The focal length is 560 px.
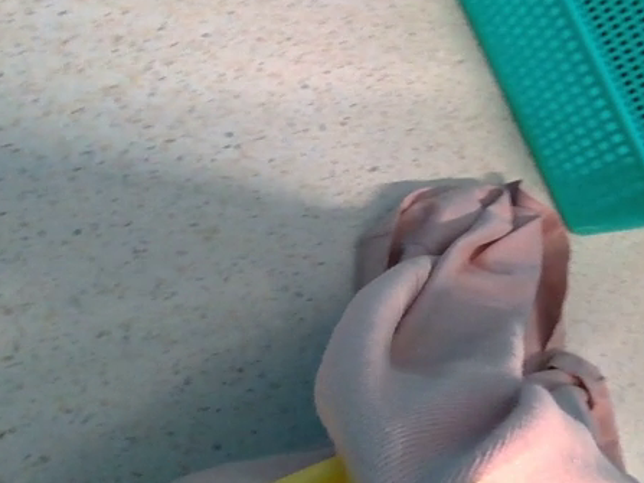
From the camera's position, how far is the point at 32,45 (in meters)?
0.304

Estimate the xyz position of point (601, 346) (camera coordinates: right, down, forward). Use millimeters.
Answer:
(249, 93, 476)

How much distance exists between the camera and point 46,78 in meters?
0.302

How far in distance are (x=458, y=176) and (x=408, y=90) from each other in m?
0.081

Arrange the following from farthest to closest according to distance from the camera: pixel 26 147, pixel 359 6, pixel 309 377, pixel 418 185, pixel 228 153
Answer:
pixel 359 6 > pixel 418 185 > pixel 228 153 > pixel 309 377 > pixel 26 147

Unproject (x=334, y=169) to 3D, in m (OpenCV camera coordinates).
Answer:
(0.009, -0.048, 0.383)

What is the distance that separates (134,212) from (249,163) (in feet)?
0.261

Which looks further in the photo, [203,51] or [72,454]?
[203,51]

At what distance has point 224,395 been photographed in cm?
28.6

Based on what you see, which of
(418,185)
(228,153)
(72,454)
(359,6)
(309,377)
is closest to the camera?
(72,454)

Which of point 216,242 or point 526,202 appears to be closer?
point 216,242

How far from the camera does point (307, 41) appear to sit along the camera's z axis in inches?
16.32

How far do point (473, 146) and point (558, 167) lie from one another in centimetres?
8.8

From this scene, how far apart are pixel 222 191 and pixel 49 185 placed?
0.292ft

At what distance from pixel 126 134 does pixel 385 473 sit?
276mm

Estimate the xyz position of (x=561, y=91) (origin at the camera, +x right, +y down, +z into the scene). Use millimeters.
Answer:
(203, -127, 469)

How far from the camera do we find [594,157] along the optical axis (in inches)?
18.10

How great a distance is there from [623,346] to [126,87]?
1.510 feet

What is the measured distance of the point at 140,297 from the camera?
0.284 metres

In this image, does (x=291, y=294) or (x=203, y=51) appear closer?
(x=291, y=294)

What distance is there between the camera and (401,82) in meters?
0.456

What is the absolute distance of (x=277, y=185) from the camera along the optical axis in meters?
0.353

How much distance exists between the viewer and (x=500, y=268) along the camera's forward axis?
0.383 meters
